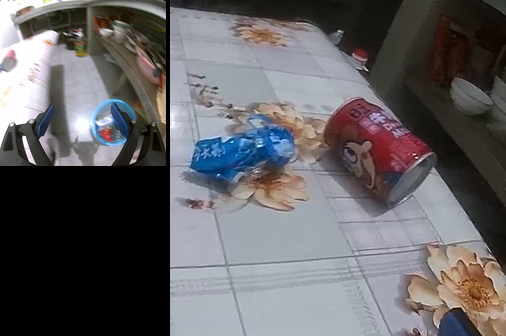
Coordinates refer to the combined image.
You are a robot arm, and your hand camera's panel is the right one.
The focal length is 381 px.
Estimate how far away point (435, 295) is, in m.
0.287
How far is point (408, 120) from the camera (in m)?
1.215
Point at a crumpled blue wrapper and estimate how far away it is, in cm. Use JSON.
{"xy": [242, 154], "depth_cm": 29.1}
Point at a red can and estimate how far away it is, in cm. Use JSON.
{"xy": [378, 154], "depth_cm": 31.3}
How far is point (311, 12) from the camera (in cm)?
137.7
